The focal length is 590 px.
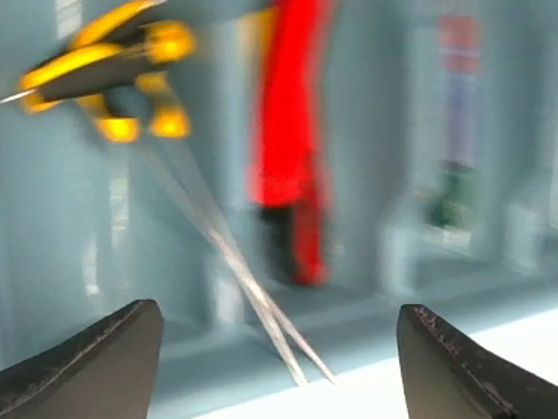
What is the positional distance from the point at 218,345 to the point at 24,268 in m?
0.109

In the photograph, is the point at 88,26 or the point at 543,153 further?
the point at 543,153

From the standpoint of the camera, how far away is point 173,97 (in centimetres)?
31.1

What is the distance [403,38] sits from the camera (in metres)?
0.340

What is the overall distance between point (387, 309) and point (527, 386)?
0.946 feet

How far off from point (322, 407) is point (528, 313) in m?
0.166

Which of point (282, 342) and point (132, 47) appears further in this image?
point (282, 342)

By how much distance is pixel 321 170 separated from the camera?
1.249 ft

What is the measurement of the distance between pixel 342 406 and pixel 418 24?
0.282 metres

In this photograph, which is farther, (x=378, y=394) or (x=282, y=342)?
(x=378, y=394)

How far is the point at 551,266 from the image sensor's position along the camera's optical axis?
442 mm

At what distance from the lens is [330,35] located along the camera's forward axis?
36.2 centimetres

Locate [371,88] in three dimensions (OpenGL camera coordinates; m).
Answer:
(0.056, 0.073, -0.364)

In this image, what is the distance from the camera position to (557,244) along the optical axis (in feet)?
1.562

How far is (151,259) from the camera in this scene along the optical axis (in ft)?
1.114

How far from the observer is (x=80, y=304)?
0.330 m

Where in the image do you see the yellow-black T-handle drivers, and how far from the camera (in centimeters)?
[103,79], 29.3 centimeters

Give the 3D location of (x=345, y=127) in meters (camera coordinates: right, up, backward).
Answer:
(0.042, 0.051, -0.375)
